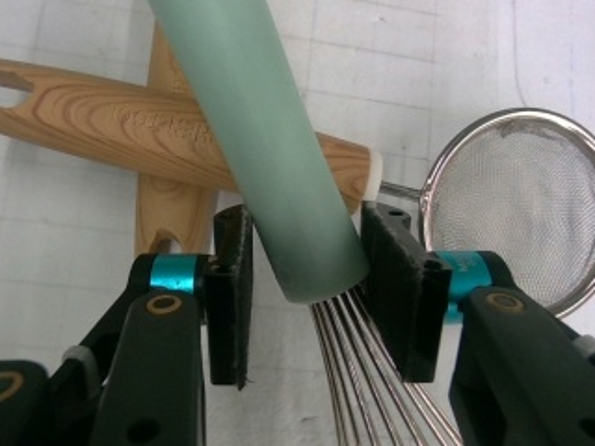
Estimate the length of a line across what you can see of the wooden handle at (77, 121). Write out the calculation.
Actual size ≈ 2.1 cm
Endpoints: (71, 152), (88, 75)
Size in pixels = √((88 − 71)² + (152 − 75)²) = 79 px
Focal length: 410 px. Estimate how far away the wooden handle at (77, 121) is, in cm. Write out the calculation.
Depth = focal length × actual size ÷ size in pixels = 410 × 2.1 ÷ 79 = 10.9 cm
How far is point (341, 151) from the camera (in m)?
0.109
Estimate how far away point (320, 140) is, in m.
0.111
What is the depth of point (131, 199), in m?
0.134
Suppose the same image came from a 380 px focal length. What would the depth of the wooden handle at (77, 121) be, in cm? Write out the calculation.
Depth = focal length × actual size ÷ size in pixels = 380 × 2.1 ÷ 79 = 10.1 cm
